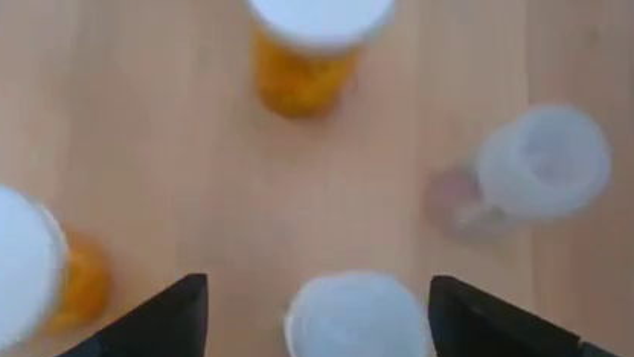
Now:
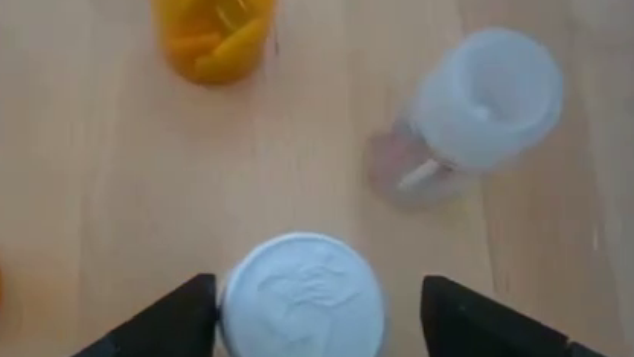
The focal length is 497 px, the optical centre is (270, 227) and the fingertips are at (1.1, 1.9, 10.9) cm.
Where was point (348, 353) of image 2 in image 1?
out of view
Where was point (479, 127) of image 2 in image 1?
[531, 191]
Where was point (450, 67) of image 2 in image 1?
[509, 138]
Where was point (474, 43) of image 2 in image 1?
[532, 118]
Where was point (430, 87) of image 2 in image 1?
[491, 150]
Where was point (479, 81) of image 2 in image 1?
[534, 154]
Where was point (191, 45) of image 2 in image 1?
[281, 88]
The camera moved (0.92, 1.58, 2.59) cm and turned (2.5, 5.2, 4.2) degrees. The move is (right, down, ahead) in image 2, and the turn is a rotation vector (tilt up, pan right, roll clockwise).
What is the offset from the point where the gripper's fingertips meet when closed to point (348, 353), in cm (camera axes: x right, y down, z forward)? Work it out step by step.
In image 1: out of view, so can't triangulate
Depth: about 9.4 cm
Right of the camera = (x - centre x) * depth / focal length = (348 - 270) * 9.4 / 497 = 1.5 cm
Down from the camera = (y - centre y) * depth / focal length = (353 - 227) * 9.4 / 497 = 2.4 cm
Offset = (right, down, depth) - fingertips = (1.5, 2.4, 9.4) - (1.1, 1.9, 10.9) = (0.4, 0.5, -1.5) cm
Between the fingers? yes
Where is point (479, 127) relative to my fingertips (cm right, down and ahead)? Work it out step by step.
In image 1: (531, 191)
Lens distortion: small
With the camera's turn undone = (531, 191) rotated by (-2.5, -5.2, -4.2) degrees = (473, 197)
Shift in y = 197 - 127 = 70 px
Pixels from centre = 197 - 227 = -30 px
Depth = (focal length * move down - pixels from centre * move ahead) / shift = (497 * 1.58 - (-30) * 2.59) / 70 = (785.26 - (-77.7)) / 70 = 862.96 / 70 = 12.3 cm
Right of the camera = (x - centre x) * depth / focal length = (479 - 270) * 12.3 / 497 = 5.2 cm
Down from the camera = (y - centre y) * depth / focal length = (127 - 227) * 12.3 / 497 = -2.5 cm
Offset = (right, down, depth) - fingertips = (5.2, -2.5, 12.3) - (1.1, 1.9, 10.9) = (4.1, -4.4, 1.4) cm
Between the fingers? no
